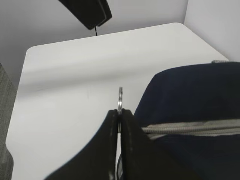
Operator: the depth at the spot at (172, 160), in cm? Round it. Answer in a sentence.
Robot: The range from the camera to the spot at (172, 160) is 7cm.
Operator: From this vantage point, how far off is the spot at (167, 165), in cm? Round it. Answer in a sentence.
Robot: Looking through the camera, the spot at (167, 165) is about 6cm away.
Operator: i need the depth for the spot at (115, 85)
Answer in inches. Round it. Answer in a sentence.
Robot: From the lens, the spot at (115, 85) is about 20in away.
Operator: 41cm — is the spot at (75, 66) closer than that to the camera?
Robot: No
